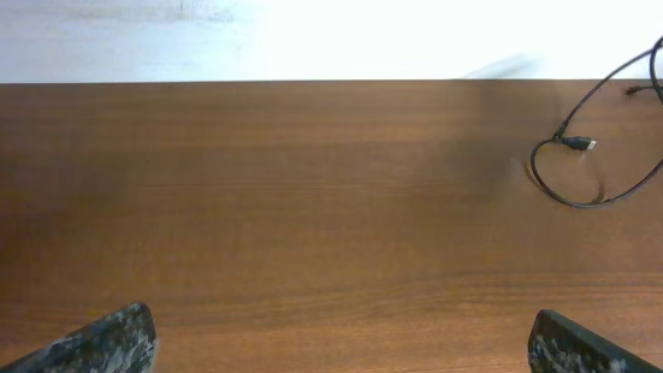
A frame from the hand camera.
- front-most of the point at (71, 259), the point at (455, 98): point at (71, 259)
- depth order the point at (578, 75) vs the point at (619, 261) - farther: point at (578, 75)
- measured distance the point at (118, 200) to the point at (71, 259) (centimetres): 9.2
- viewer distance to the point at (3, 118) (centimetres): 61.6
- camera-to-point at (118, 200) distance (centimetres): 54.1
- the point at (522, 350) z-depth (centimetres): 44.1
- distance between the point at (619, 261) and the point at (578, 75) (centimetres): 39.0
- est. distance the point at (522, 350) to the point at (455, 98) (centimetres): 42.4
